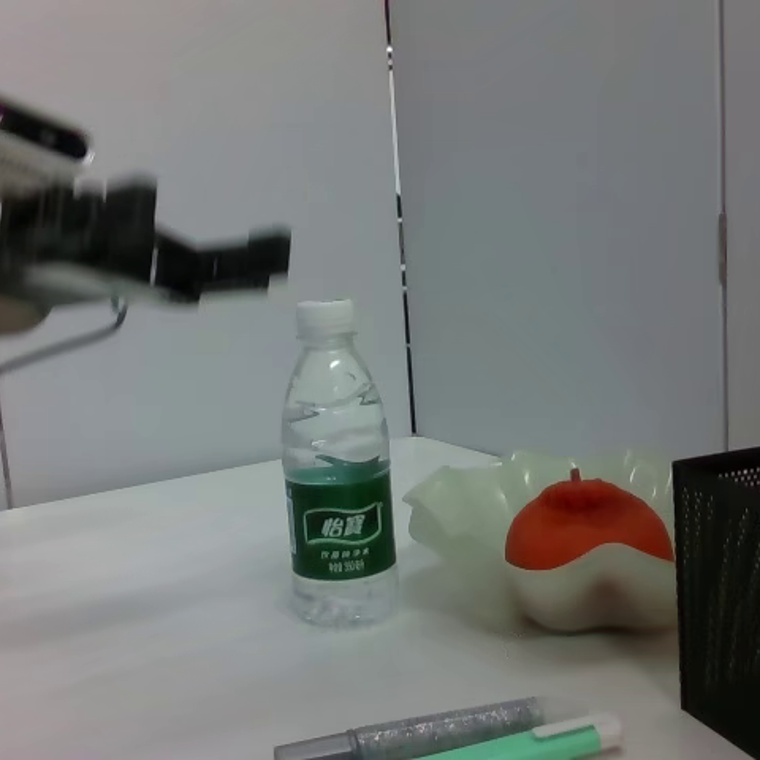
**Select up or down. In the frame, which way is the bottle from the fruit plate at pixel [615, 586]?
[A] down
[B] up**
B

**The bottle: which way does the fruit plate at pixel [615, 586] have to move to get there, right or left?
[A] left
[B] right**
A

**Considering the gripper fingers open to 3 centimetres, is the bottle too wide to fit between them?
[A] No
[B] Yes**
B

